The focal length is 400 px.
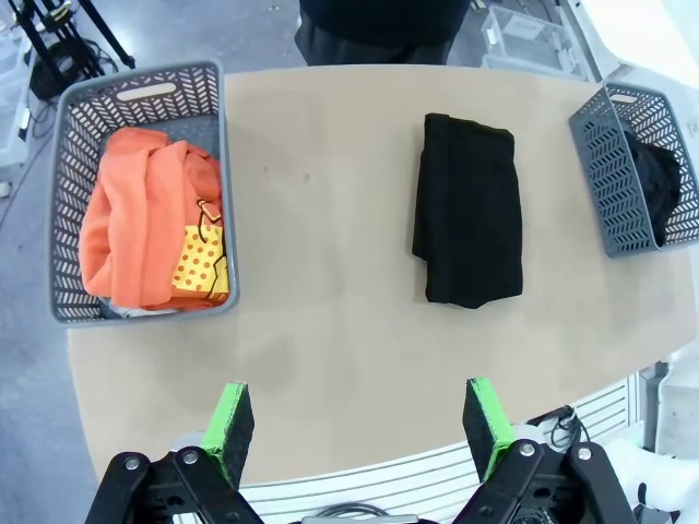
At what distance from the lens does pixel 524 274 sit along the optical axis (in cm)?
57.1

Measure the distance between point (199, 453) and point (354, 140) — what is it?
0.52m

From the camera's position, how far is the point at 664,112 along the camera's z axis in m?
0.57

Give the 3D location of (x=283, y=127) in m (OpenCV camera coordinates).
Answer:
(-0.095, -0.198, 0.546)

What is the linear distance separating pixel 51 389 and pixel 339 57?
153.1cm

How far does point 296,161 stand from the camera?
0.54m

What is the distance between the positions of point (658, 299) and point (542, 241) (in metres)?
0.33

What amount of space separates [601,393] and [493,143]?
61.7 cm

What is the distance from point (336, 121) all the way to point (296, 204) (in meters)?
0.14

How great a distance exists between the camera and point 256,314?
19.79 inches

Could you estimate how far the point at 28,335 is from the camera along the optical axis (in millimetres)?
1188

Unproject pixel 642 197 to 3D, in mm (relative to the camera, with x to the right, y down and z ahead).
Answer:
(460, -104, 491)

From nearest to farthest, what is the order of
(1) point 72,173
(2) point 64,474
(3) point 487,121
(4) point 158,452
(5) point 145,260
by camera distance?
(5) point 145,260
(1) point 72,173
(4) point 158,452
(3) point 487,121
(2) point 64,474

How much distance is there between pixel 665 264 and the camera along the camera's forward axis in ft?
2.08

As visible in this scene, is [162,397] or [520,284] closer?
[162,397]

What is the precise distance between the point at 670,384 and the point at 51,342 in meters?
2.81

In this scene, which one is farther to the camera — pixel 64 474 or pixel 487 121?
pixel 64 474

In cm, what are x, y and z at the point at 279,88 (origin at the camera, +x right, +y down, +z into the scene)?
(-10.6, -26.5, 55.5)

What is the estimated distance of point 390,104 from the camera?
22.80 inches

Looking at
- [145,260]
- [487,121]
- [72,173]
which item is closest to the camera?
[145,260]

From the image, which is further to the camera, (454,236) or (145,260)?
(454,236)

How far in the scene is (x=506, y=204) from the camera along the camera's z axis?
0.54 metres

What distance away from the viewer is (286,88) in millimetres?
557
